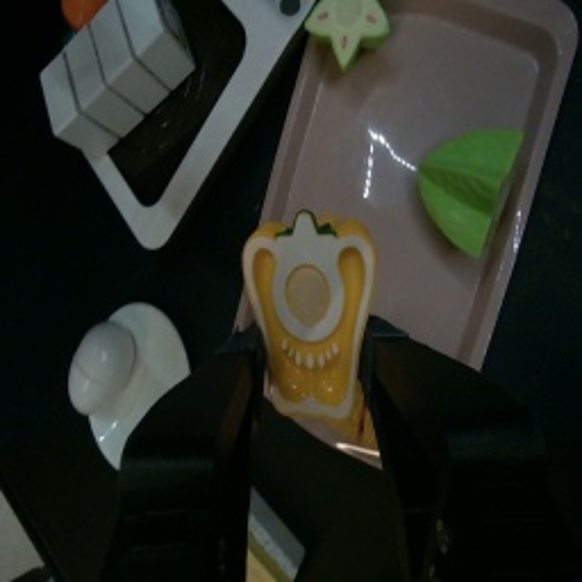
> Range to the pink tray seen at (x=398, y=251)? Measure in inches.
Maybe 9.0 inches.
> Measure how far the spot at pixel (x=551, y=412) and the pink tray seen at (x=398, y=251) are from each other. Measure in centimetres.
roughly 10.9 centimetres
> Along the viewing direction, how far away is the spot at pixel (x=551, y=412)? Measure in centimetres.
The spot at pixel (x=551, y=412) sits about 19.9 centimetres away.
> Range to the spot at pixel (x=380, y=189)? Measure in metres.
About 0.233 metres.
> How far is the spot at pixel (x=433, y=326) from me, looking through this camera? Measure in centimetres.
About 21.9 centimetres from the camera.
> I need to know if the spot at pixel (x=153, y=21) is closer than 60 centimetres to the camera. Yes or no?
Yes.
